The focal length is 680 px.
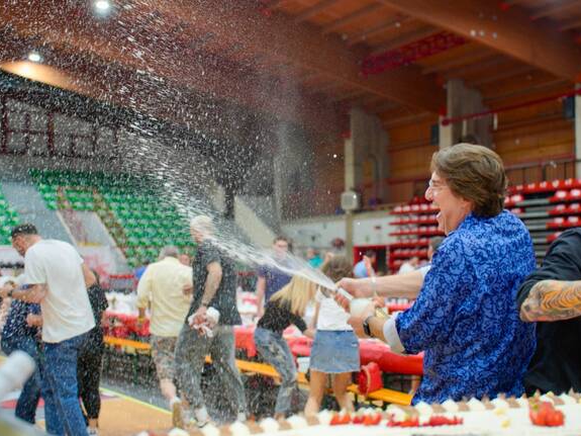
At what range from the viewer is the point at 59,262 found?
4.29m

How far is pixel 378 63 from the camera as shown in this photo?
14.3m

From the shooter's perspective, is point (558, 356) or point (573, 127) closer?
point (558, 356)

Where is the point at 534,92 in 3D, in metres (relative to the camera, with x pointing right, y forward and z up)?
(5.79, 16.07, 2.98)

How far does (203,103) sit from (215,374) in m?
12.1

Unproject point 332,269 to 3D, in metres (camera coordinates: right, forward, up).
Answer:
(0.31, 4.96, -0.38)

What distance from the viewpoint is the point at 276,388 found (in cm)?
700

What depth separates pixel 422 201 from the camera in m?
16.3

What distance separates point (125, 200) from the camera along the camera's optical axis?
19420 millimetres

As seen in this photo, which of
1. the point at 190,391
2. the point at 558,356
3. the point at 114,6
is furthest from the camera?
the point at 114,6

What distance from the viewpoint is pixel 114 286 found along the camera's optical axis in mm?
15368

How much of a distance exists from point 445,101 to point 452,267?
50.7ft

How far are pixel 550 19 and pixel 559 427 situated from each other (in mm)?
12246

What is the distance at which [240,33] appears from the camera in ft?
41.5

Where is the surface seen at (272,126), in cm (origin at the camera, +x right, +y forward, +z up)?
(-50, 1861, 251)

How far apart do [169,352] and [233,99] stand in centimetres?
1213

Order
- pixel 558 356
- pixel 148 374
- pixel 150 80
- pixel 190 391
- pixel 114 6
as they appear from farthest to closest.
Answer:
pixel 150 80, pixel 114 6, pixel 148 374, pixel 190 391, pixel 558 356

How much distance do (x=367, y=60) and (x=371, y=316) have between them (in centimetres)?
1282

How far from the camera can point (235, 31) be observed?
1257cm

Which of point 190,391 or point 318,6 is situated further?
point 318,6

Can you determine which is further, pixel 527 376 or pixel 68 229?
pixel 68 229

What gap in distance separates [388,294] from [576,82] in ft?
40.6

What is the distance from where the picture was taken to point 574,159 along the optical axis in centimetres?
1390
